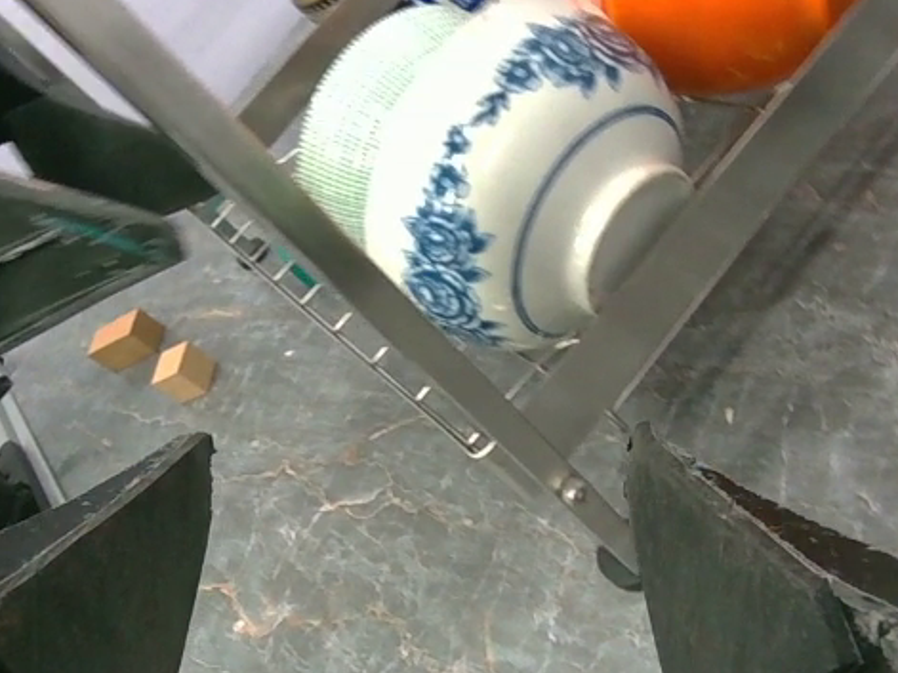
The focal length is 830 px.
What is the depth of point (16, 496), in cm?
54.7
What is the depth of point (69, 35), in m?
0.125
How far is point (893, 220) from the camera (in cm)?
28.7
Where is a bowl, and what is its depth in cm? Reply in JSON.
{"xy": [529, 185], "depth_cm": 22.0}
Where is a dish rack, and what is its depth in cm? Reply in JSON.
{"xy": [517, 420], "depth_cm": 20.8}
